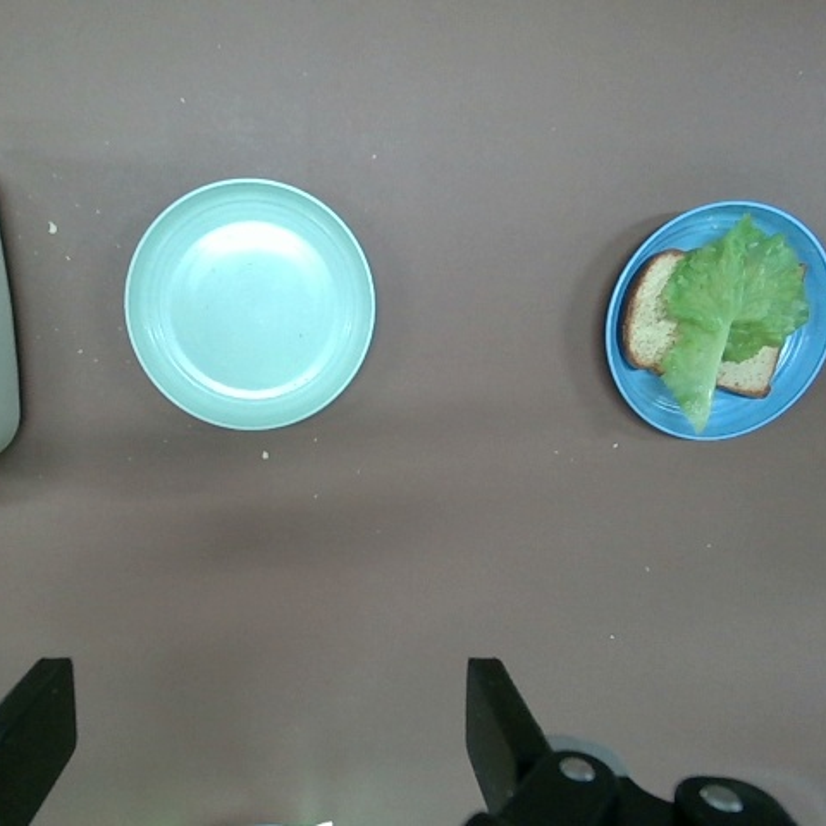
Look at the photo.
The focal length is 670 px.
Does a 0.13 metres opening suffice to grasp the blue plate at column 735, row 413 across its width?

nope

